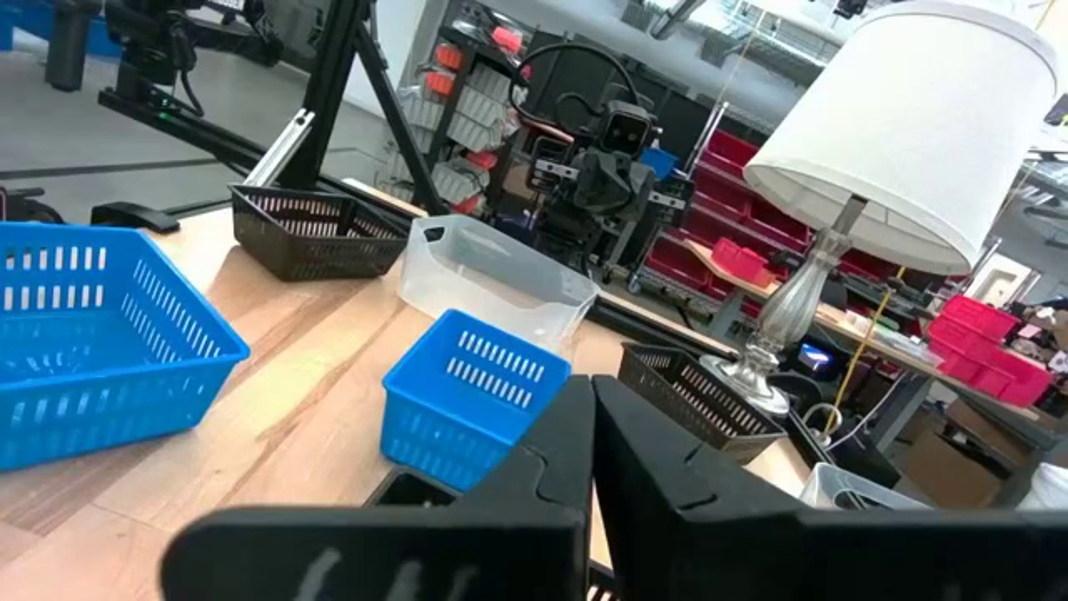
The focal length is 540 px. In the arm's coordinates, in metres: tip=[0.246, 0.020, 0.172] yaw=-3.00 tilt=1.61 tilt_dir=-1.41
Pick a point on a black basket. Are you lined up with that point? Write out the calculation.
Black basket: at (740, 439)
Spot straight below the gripper: below the image
Offset right in the image ≈ 0.237 m
Offset up in the image ≈ 0.314 m
Image right, in the arm's axes = (cos(yaw), sin(yaw)) = (cos(-3.00), sin(-3.00)) = (-0.990, -0.141)
Image up, in the arm's axes = (-sin(yaw), cos(yaw)) = (0.141, -0.990)
Move = offset right × image right + offset up × image up = 0.237 × (-0.990, -0.141) + 0.314 × (0.141, -0.990) = (-0.190, -0.344) m
Goal = tip + move = (0.246, 0.020) + (-0.190, -0.344) = (0.056, -0.324) m
Length of the move = √((-0.190)² + (-0.344)²) = 0.393 m
Lined up (within 0.02 m)? 0.393 ≥ 0.02, so no
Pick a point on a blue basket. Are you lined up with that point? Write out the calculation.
Blue basket: at (120, 349)
Spot straight below the gripper: below the image
Offset right in the image ≈ -0.212 m
Offset up in the image ≈ 0.203 m
Image right, in the arm's axes = (cos(yaw), sin(yaw)) = (cos(-3.00), sin(-3.00)) = (-0.990, -0.141)
Image up, in the arm's axes = (-sin(yaw), cos(yaw)) = (0.141, -0.990)
Move = offset right × image right + offset up × image up = -0.212 × (-0.990, -0.141) + 0.203 × (0.141, -0.990) = (0.239, -0.171) m
Goal = tip + move = (0.246, 0.020) + (0.239, -0.171) = (0.485, -0.151) m
Length of the move = √(0.239² + (-0.171)²) = 0.294 m
Lined up (within 0.02 m)? 0.294 ≥ 0.02, so no
